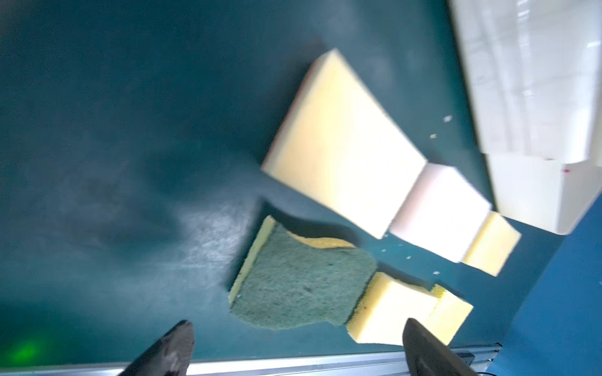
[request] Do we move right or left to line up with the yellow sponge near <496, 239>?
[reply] right
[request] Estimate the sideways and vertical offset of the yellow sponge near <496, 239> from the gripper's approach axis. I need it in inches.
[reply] 10.4 in to the right, 3.1 in down
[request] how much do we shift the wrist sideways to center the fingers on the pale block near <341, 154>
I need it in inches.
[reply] 1.1 in to the right
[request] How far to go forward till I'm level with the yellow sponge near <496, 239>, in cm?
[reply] 16.4 cm
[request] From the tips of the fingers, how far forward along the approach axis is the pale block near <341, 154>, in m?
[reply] 0.068 m
